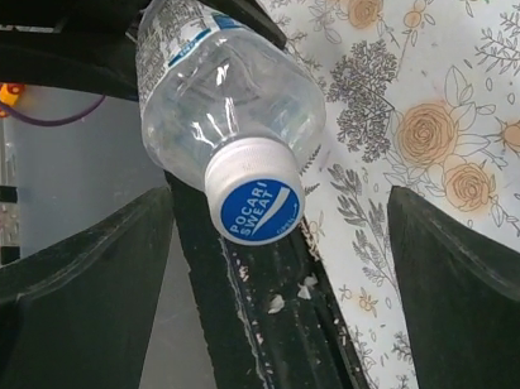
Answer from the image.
Would you mind estimating how wide the white cap is? Tell me briefly. Answer: Somewhere near 0.028 m.
